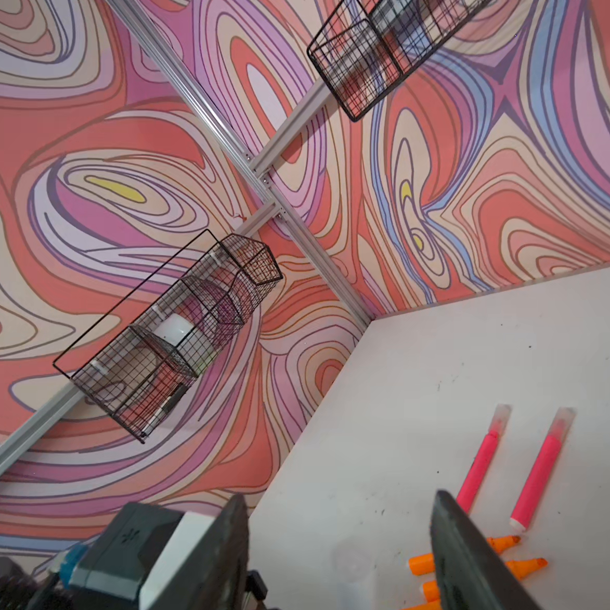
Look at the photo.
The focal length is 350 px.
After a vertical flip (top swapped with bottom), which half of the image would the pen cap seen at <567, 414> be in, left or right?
right

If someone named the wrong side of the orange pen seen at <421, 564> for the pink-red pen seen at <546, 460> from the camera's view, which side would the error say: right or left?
left

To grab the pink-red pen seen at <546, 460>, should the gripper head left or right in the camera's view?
right

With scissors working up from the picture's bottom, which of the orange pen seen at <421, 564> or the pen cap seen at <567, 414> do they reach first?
the orange pen

